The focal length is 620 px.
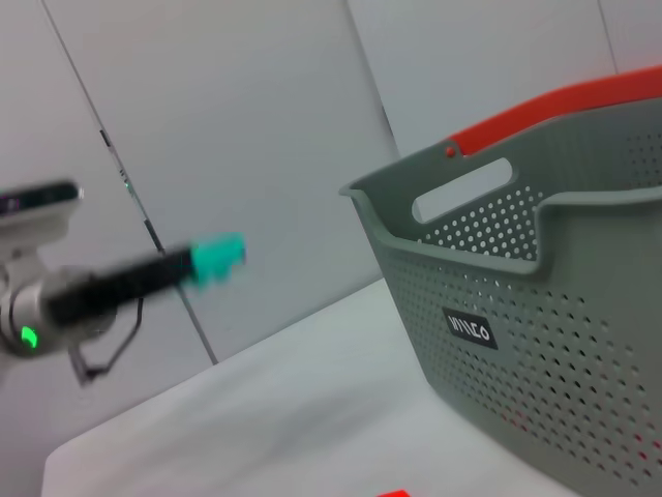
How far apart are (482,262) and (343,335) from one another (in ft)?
1.52

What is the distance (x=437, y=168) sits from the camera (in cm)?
58.5

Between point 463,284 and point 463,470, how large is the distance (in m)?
0.15

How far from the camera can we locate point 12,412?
80.3cm

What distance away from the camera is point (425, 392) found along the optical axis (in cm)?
57.5

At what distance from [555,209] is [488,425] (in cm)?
23.8

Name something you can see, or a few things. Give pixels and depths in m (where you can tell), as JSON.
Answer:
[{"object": "teal block", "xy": [216, 257]}, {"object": "bin", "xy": [538, 311], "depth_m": 0.326}]

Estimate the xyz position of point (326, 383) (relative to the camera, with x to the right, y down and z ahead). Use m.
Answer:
(-0.012, 0.144, 0.678)

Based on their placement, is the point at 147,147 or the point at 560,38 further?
the point at 147,147

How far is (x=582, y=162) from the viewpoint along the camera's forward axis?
59.9cm

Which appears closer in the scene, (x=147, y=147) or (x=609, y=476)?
(x=609, y=476)

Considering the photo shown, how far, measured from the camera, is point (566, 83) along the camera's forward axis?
0.62m

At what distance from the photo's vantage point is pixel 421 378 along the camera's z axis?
0.60 metres

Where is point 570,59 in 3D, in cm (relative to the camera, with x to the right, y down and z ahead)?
(22.4, -18.3, 60.8)

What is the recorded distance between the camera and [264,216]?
882 millimetres

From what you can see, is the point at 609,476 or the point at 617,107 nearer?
the point at 609,476

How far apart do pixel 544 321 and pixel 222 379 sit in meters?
0.57

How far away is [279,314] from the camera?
2.981 feet
